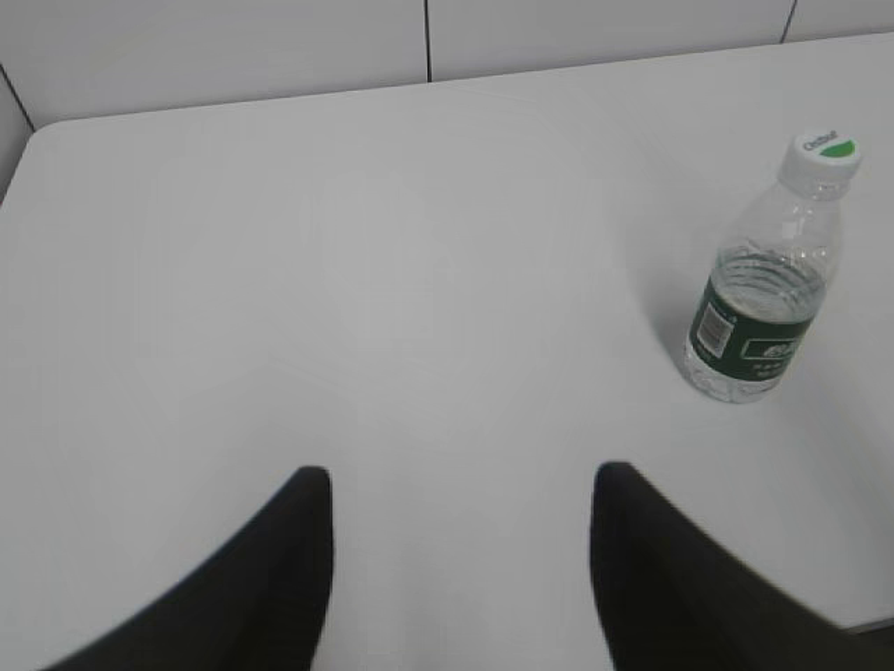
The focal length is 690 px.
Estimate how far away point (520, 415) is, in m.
0.441
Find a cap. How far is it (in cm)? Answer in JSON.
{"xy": [823, 153], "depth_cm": 33.7}
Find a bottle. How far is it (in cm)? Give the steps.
Position in the image: (761, 294)
Endpoints: (723, 400), (826, 132)
Size in pixels = sqrt((826 - 723)^2 + (400 - 132)^2) = 287 px
Real size ≈ 16.5 cm
Distance from the camera = focal length * real size / size in pixels = 690 * 16.5 / 287 = 39.7 cm
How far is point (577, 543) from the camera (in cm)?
38.1
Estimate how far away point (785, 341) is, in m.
0.376
